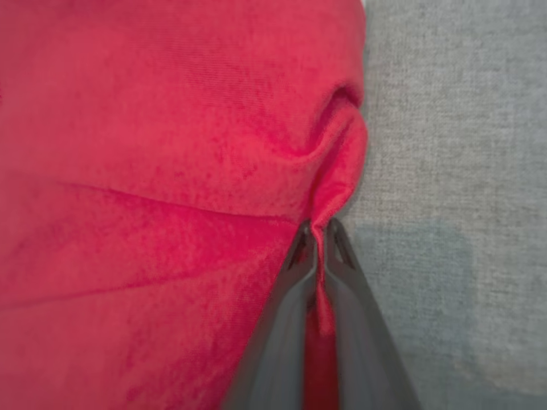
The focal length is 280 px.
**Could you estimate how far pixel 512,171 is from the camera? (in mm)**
80

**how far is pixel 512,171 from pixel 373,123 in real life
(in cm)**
4.7

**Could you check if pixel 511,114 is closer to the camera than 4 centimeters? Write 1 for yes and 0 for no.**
0

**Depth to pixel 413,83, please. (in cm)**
9.3

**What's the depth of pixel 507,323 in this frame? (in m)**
0.077

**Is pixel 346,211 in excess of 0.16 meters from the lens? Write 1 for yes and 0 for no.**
0

